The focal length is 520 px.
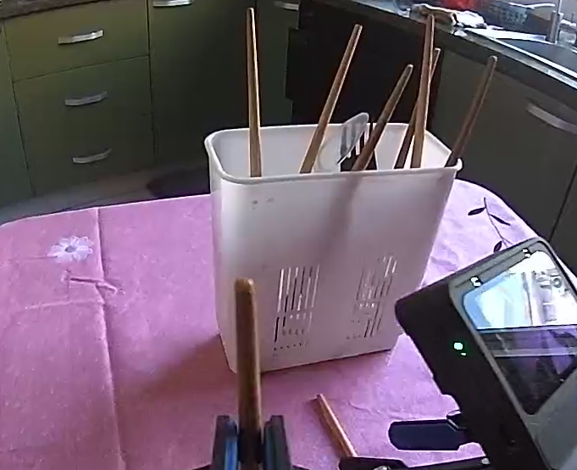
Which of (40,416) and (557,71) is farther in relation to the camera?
(557,71)

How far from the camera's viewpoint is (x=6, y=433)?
292 mm

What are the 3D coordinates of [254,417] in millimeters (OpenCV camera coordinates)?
(-8, 43, 118)

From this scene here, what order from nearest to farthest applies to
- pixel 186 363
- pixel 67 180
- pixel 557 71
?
pixel 186 363 < pixel 557 71 < pixel 67 180

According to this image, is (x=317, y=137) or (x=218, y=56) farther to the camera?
(x=218, y=56)

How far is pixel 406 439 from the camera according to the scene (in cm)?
29.5

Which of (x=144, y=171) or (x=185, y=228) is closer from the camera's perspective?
(x=185, y=228)

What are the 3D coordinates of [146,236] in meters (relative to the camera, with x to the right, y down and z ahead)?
(-0.135, 0.000, 0.486)

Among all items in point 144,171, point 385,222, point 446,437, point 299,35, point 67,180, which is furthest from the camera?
point 144,171

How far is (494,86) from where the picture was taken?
1033 millimetres

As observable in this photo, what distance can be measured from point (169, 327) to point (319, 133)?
18.6 centimetres

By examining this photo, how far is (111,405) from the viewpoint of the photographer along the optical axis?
0.32 m

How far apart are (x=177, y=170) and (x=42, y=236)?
157.3 cm

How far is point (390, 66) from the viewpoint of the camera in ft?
4.22

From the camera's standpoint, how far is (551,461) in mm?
144

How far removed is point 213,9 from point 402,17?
2.565ft

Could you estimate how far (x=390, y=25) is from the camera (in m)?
1.25

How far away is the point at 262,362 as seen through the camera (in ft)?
1.15

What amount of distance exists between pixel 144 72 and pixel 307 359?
1582mm

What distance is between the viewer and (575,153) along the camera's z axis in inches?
35.44

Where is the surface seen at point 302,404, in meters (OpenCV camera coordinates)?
(0.011, 0.113, 0.339)

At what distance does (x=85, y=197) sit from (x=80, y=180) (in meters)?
0.08
